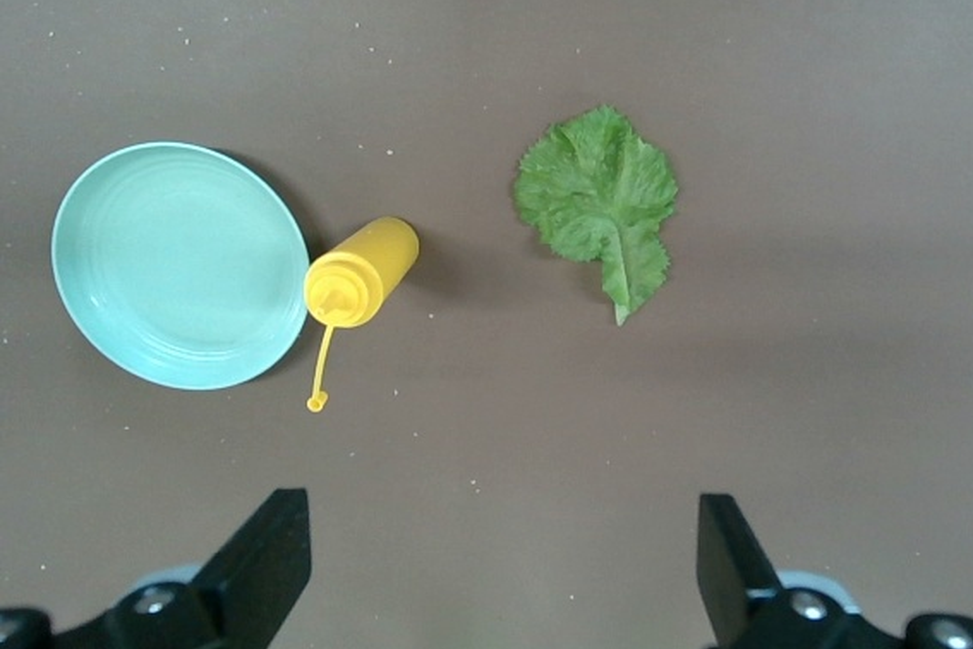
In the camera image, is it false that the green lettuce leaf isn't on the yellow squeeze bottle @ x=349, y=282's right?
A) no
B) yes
B
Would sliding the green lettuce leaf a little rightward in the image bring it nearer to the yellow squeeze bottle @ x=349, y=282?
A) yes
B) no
B
